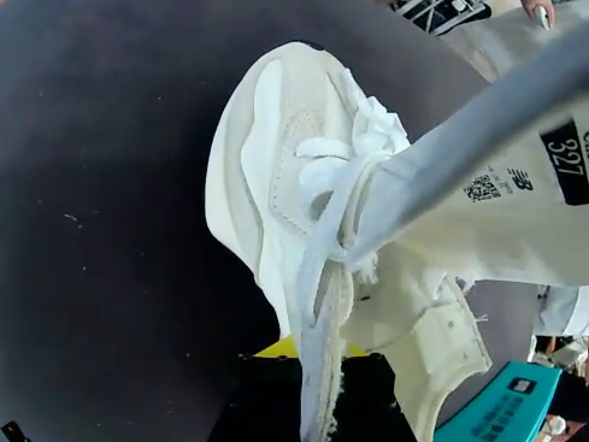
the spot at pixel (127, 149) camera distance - 13.9 cm
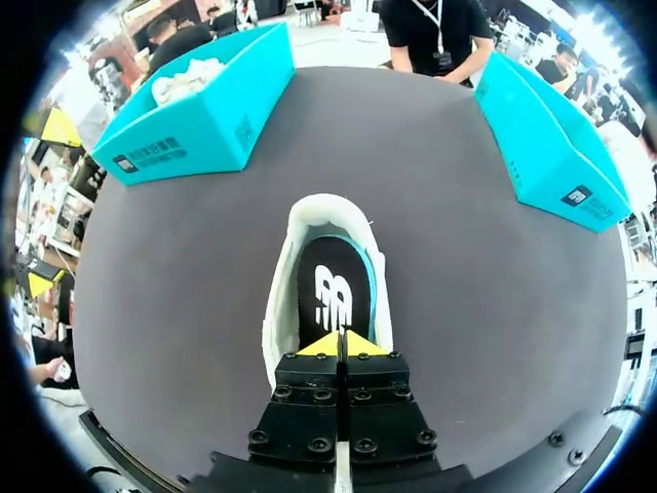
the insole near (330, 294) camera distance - 13.2 cm
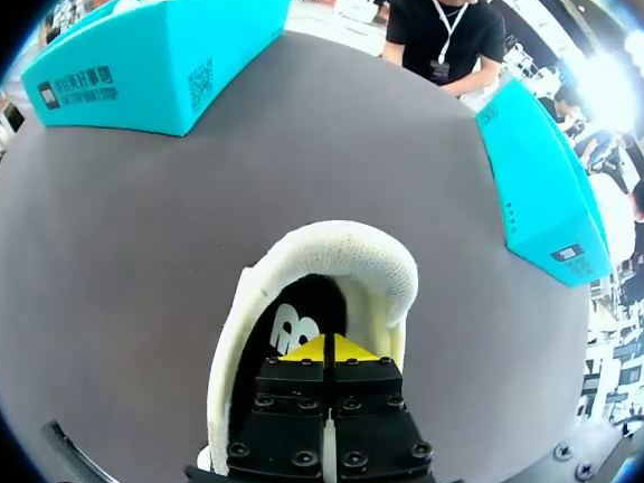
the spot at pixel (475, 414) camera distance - 16.8 cm
